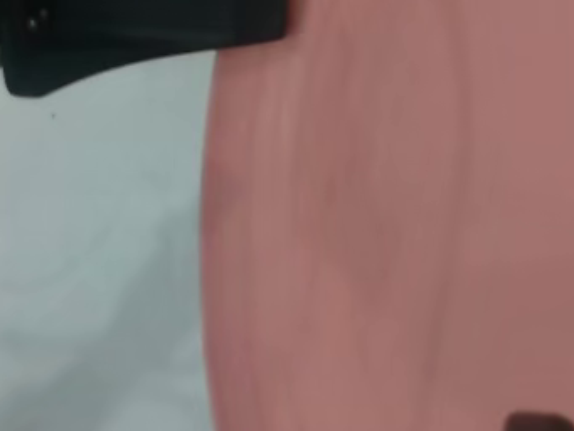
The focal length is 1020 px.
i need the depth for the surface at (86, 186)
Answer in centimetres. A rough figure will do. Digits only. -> 62
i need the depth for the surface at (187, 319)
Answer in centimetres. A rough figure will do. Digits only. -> 53
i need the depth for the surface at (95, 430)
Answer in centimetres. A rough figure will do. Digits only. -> 55
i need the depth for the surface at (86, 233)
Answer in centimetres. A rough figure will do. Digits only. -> 61
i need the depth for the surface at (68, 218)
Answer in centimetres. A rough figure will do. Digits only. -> 63
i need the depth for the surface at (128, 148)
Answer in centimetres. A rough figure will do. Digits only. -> 60
